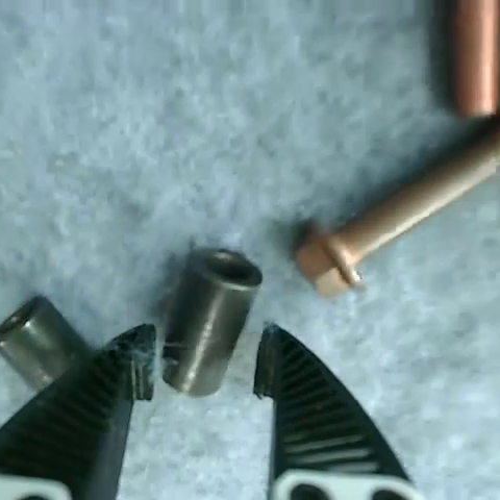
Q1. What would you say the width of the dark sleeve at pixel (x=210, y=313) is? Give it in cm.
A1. 1.8

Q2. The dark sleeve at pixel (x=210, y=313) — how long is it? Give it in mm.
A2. 37

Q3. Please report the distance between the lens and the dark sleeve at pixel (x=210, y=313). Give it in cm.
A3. 10.7

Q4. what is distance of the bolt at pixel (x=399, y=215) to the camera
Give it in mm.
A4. 102

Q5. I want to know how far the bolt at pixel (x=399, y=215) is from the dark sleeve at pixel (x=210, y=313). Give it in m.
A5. 0.046

